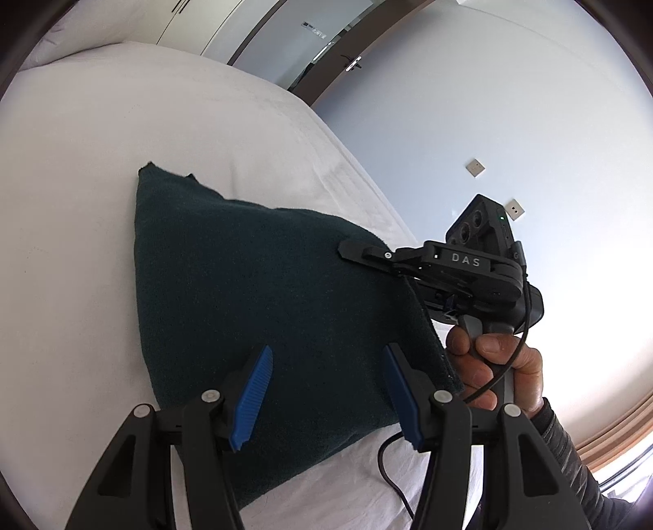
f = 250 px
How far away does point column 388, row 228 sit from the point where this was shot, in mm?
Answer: 530 millimetres
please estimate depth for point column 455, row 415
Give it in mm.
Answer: 65 millimetres
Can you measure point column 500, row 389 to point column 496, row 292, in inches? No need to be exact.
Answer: 3 inches
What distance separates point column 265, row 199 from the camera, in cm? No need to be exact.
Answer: 32 centimetres
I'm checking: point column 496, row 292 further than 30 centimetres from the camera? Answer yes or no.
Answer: no
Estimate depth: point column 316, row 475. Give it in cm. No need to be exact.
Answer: 16 centimetres
